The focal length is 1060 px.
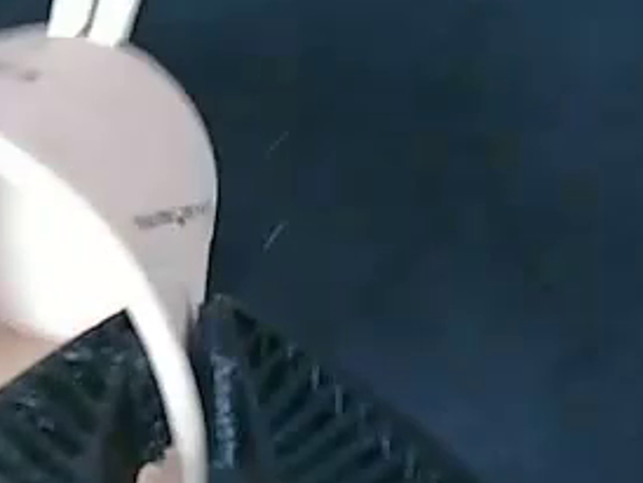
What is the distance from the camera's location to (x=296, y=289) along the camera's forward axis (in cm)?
22.5

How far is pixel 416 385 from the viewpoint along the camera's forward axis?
0.237 metres

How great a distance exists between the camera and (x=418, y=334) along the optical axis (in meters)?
0.234

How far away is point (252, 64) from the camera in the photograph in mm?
209

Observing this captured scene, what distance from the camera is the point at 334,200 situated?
0.221 meters

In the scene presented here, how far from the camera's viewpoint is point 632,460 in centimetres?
25.4

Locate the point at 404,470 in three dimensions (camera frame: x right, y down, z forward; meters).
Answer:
(0.008, 0.022, 0.104)

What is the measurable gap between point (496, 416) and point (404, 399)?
0.071 feet

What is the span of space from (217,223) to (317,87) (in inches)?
1.35

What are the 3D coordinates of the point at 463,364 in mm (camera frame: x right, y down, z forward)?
(31, 27, 238)

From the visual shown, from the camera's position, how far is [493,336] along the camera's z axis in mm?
238

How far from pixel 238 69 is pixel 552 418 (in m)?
0.107

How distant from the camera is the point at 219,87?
0.209m

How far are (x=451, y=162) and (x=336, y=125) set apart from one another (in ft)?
0.086

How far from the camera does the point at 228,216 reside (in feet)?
0.712

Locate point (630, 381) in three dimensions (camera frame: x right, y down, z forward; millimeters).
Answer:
(69, 31, 248)
